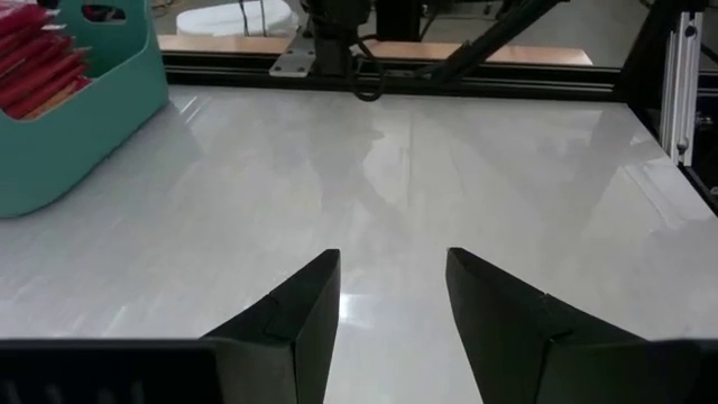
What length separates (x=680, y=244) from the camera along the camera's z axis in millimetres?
279

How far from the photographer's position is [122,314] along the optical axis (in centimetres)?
24.9

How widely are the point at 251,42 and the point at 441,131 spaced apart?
0.351 meters

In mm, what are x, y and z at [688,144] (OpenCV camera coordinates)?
(323, -61, 355)

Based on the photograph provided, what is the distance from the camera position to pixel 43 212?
32.0 cm

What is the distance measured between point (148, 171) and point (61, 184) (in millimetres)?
70

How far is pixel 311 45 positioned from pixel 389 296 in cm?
41.2

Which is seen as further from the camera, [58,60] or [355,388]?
[58,60]

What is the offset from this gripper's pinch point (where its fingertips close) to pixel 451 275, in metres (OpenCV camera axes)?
(0.015, 0.000, -0.008)

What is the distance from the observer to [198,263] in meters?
0.278

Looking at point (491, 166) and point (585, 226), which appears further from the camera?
point (491, 166)

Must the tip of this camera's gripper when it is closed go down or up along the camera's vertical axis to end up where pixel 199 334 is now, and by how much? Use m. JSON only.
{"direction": "down", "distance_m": 0.066}

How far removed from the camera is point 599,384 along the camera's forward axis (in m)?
0.048

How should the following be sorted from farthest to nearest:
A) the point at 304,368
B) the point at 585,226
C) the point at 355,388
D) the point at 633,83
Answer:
1. the point at 633,83
2. the point at 585,226
3. the point at 355,388
4. the point at 304,368

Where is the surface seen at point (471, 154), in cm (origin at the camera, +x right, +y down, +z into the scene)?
(11.1, -5.2, 36.6)

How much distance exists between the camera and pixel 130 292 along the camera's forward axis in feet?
0.859

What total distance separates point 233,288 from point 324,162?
155 mm

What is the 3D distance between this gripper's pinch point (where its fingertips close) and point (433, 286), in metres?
0.159

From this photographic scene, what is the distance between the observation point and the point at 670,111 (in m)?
0.362

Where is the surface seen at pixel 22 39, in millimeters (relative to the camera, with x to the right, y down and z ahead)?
(-313, -153, 333)

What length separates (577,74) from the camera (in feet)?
1.480

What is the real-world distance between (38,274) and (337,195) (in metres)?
0.238

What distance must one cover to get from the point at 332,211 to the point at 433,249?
92 mm

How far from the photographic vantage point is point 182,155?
1.234 feet

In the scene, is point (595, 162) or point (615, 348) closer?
point (615, 348)

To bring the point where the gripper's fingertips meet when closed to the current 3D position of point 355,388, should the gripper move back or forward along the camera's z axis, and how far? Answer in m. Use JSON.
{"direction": "forward", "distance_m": 0.102}

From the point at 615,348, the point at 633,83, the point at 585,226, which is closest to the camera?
the point at 615,348
